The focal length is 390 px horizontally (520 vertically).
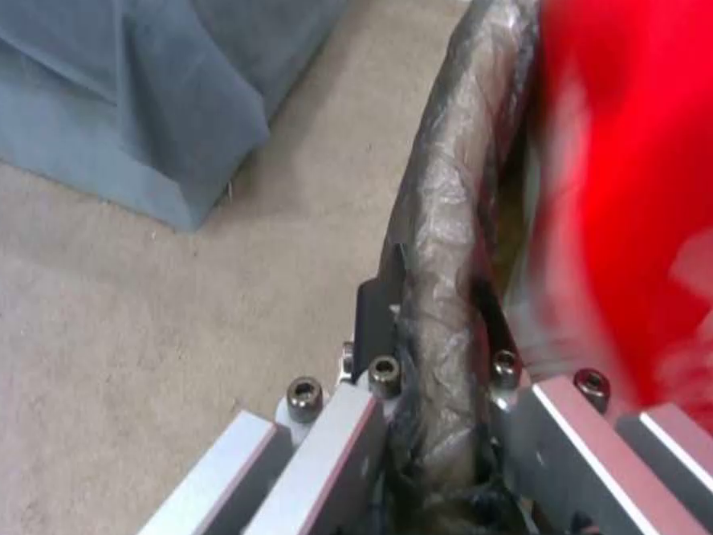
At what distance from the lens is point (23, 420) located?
1.456 feet

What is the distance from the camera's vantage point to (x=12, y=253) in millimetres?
560

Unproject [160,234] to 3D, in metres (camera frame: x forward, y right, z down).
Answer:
(0.585, -0.286, -0.035)

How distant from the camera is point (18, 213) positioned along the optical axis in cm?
59.8

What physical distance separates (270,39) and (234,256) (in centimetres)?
23.0

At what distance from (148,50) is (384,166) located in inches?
14.92

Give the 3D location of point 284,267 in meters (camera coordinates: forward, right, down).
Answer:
(0.561, -0.101, 0.001)

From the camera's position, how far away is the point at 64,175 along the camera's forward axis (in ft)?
1.99

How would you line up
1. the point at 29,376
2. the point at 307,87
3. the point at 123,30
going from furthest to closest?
1. the point at 307,87
2. the point at 29,376
3. the point at 123,30

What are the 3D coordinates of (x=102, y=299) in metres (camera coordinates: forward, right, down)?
(0.526, -0.335, 0.032)

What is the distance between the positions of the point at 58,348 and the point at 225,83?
0.32 metres

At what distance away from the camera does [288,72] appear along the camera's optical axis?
623 millimetres

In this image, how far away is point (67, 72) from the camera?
42.2cm

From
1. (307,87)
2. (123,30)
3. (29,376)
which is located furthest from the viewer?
(307,87)

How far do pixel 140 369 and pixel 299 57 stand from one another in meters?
0.42

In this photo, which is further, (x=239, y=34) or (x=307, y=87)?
(x=307, y=87)

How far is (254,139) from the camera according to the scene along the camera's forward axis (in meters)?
0.47

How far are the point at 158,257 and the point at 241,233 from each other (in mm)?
116

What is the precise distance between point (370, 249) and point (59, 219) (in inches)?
18.26

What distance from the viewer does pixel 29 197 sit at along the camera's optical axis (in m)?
0.61

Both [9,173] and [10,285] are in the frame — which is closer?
[10,285]

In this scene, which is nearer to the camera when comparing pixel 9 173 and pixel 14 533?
pixel 14 533

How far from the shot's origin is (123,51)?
1.243 feet
